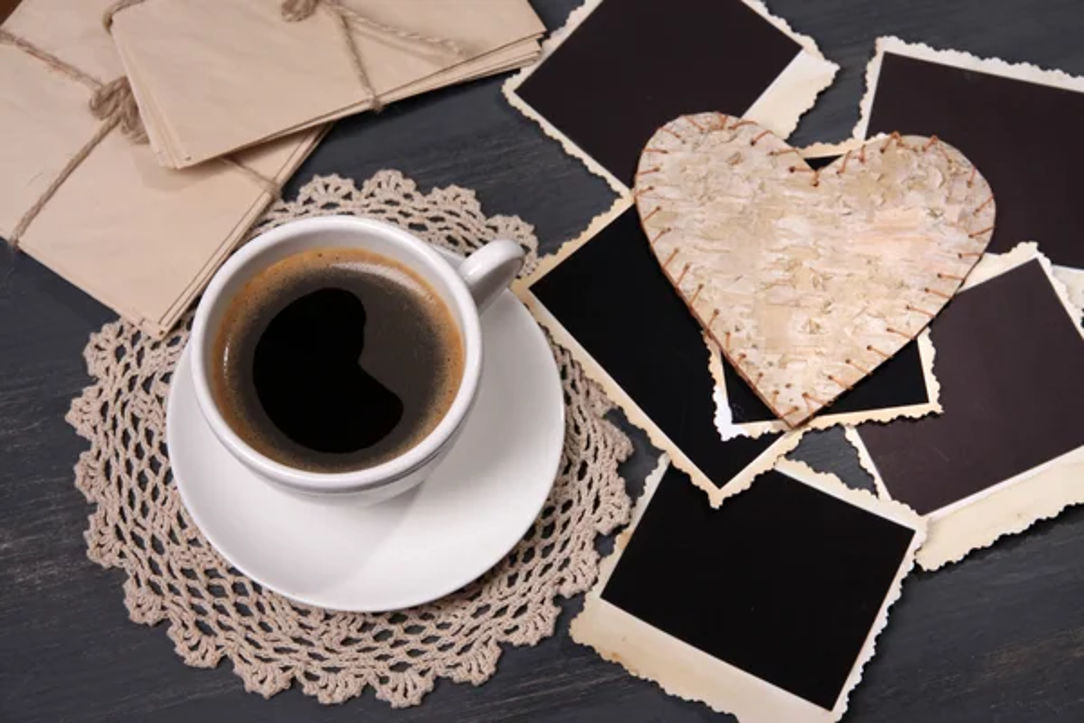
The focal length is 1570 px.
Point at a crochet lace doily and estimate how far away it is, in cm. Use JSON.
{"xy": [284, 622], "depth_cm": 55.0}
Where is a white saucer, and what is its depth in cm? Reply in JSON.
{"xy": [405, 523], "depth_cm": 54.2}
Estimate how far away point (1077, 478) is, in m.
0.572
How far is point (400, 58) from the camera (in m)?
0.610
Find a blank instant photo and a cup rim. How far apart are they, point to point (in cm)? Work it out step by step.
Blank instant photo: at (662, 353), depth: about 58.5 cm
Cup rim: at (380, 469), depth: about 49.1 cm
Difference in the image plane: about 10.2 cm
Depth difference = 58.5 - 49.1 = 9.4 cm
Straight-line distance = sqrt(difference in the image plane^2 + depth difference^2) = sqrt(10.2^2 + 9.4^2) = 13.9 cm
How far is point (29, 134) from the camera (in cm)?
59.5
